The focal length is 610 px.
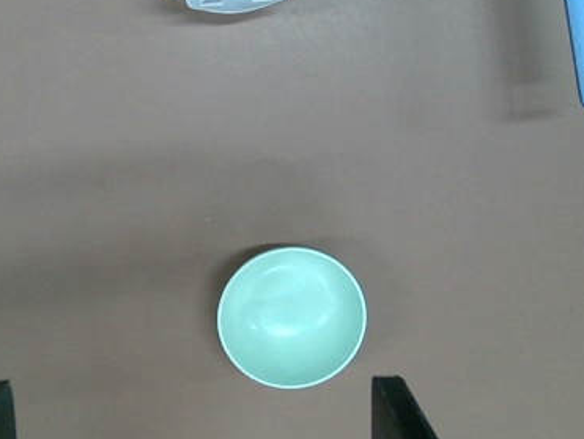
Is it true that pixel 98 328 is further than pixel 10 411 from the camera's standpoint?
Yes

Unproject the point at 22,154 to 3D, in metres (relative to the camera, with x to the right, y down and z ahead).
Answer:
(-0.254, -0.060, 0.550)

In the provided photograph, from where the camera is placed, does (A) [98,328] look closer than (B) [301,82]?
No

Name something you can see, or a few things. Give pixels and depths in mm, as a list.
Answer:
- green bowl (290, 318): 608 mm

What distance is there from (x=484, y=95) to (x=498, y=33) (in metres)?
0.057

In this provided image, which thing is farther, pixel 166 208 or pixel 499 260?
pixel 499 260

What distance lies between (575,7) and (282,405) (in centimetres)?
45.0

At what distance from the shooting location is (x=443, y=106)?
580 mm

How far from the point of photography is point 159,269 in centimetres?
59.0

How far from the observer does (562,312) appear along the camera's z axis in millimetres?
642

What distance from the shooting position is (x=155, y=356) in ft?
2.005

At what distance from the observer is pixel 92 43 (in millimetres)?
532

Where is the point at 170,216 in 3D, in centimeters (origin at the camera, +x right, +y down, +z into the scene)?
(-11.7, -0.3, 57.9)

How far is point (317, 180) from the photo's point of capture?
58.5 cm

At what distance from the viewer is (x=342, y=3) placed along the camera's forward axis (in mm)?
548

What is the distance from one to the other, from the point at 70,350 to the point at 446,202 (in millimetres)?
397

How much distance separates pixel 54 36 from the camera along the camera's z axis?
0.527 m

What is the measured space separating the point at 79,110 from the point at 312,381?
33.1 cm
